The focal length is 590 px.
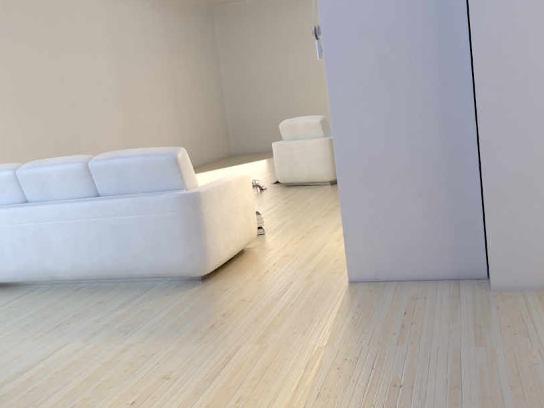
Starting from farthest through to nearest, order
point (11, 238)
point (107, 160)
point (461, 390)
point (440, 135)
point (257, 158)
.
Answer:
1. point (257, 158)
2. point (11, 238)
3. point (107, 160)
4. point (440, 135)
5. point (461, 390)

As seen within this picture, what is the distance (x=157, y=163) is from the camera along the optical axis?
11.7ft

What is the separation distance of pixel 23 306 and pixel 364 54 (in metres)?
2.49

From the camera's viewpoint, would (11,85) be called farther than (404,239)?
Yes

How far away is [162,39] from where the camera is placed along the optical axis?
11.4 metres

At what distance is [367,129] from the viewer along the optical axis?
10.2 feet

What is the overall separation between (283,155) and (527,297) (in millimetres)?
4889

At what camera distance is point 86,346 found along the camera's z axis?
2782 millimetres

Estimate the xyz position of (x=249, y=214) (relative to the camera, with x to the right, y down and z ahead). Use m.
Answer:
(-0.16, 0.07, 4.22)

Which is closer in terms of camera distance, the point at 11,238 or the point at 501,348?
the point at 501,348

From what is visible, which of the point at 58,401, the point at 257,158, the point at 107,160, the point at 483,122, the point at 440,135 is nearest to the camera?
the point at 58,401

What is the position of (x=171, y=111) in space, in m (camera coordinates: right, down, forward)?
(-1.97, -1.81, 11.52)

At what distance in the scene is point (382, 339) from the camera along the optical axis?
8.08 ft

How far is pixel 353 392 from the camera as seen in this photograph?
2.05 m

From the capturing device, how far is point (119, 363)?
254cm

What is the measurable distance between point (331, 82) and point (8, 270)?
2521mm

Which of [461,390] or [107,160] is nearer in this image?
[461,390]

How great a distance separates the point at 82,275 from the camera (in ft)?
12.5

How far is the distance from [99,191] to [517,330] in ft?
8.49

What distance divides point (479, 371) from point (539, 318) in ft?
1.85

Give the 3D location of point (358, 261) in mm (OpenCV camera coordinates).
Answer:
(469, 313, 3244)

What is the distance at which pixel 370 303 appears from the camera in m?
2.90

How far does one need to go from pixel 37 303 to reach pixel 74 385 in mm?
1396
